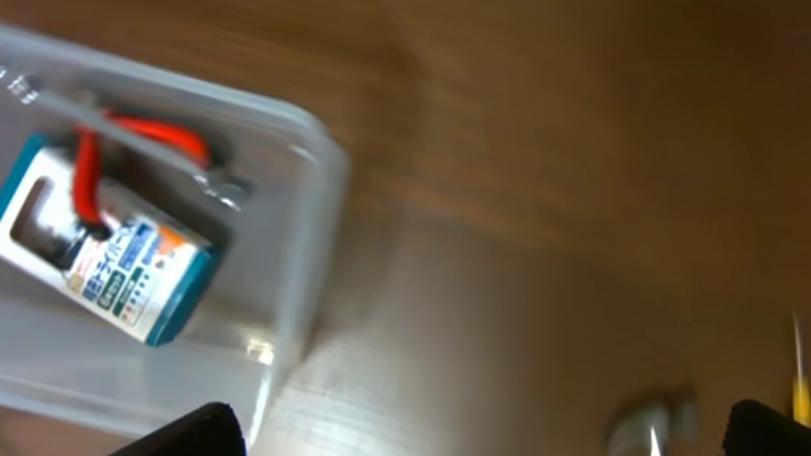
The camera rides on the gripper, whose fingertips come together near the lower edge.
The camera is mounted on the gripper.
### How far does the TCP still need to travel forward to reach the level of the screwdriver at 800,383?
about 22.2 cm

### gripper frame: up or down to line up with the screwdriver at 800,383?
down

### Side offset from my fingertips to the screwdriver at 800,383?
23.1 cm right

